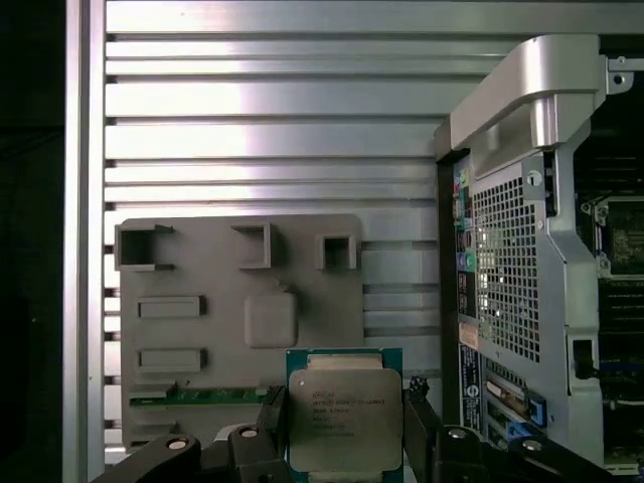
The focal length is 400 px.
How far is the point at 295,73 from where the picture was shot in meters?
0.372

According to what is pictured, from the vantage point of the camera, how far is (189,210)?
36.9 centimetres

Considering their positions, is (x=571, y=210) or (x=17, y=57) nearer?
(x=571, y=210)

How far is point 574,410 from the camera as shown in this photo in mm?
199

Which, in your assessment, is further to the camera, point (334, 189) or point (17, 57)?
point (17, 57)

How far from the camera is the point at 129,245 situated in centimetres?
33.4

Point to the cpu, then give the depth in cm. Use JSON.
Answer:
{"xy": [344, 411], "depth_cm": 14.8}

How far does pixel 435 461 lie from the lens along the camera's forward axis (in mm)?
103

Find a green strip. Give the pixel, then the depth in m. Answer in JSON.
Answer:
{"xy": [202, 395], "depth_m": 0.341}

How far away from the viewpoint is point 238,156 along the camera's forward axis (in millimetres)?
370

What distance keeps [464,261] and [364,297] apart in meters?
0.093

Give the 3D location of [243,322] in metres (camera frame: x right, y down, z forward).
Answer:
(-0.070, 0.068, 0.358)

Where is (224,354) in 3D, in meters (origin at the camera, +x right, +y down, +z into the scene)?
(-0.086, 0.097, 0.357)

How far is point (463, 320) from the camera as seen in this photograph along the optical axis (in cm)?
33.9

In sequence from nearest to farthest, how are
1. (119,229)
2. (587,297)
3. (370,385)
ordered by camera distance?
(370,385) → (587,297) → (119,229)

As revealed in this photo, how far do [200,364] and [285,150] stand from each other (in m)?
0.206

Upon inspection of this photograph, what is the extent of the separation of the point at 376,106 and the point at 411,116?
1.32 inches

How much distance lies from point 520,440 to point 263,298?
145 millimetres

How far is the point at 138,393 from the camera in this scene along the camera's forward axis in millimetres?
331

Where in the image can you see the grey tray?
[243,313]
